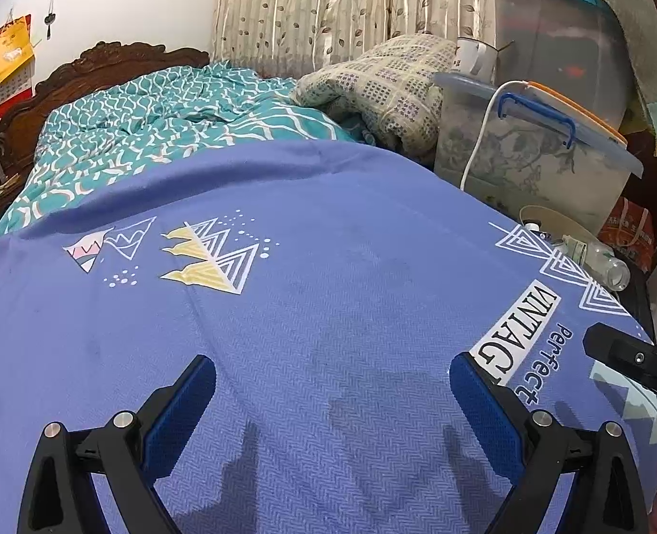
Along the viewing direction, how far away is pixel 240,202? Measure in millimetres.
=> 349 mm
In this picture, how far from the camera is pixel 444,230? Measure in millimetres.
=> 309 mm
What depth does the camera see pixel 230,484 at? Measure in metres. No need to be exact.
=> 0.11 m
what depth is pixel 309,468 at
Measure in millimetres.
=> 119 mm
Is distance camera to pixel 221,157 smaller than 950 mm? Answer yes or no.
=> yes
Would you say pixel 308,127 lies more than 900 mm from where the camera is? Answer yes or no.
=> no
